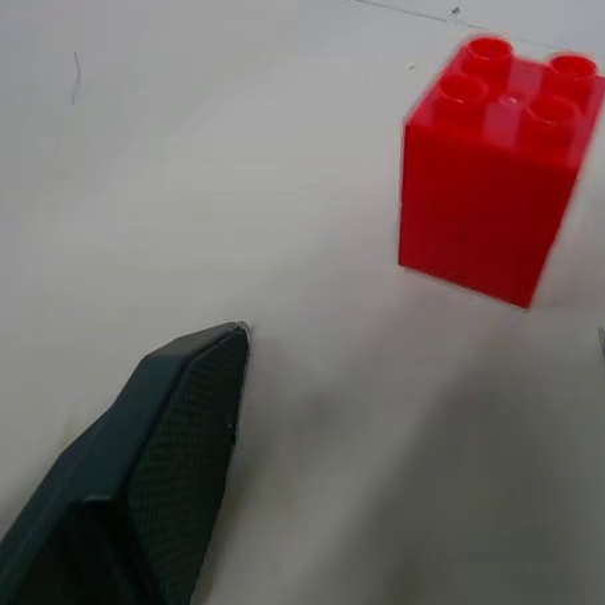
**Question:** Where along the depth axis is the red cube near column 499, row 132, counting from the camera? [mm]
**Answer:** 89

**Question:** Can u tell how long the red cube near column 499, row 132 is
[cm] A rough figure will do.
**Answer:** 5

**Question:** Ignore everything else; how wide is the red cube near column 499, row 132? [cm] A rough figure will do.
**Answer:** 3

